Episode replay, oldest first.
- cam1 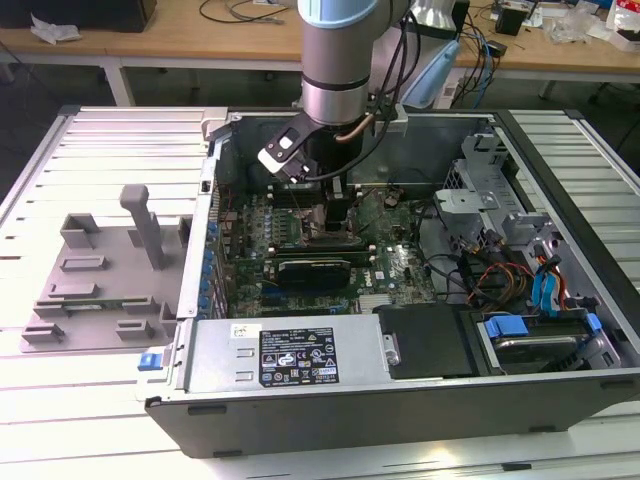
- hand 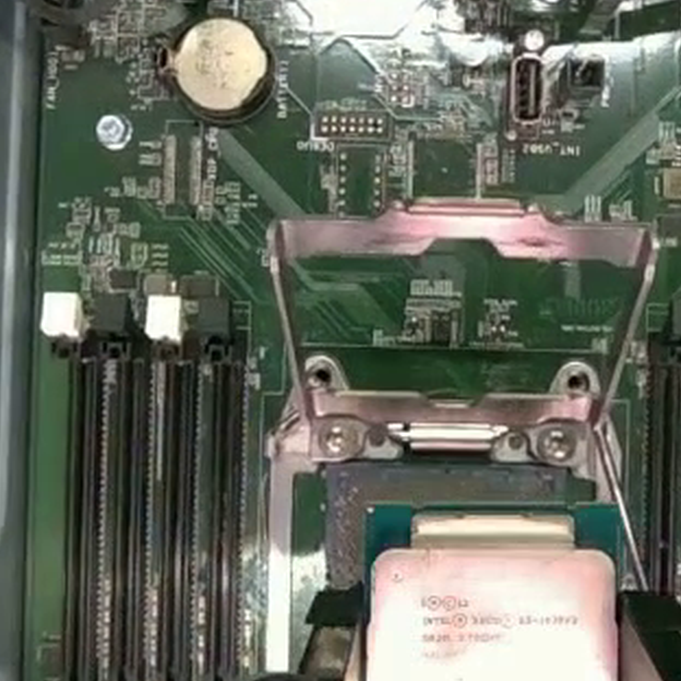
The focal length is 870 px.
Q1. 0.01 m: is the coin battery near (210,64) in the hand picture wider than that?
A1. Yes

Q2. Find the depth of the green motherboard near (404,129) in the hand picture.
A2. 0.19 m

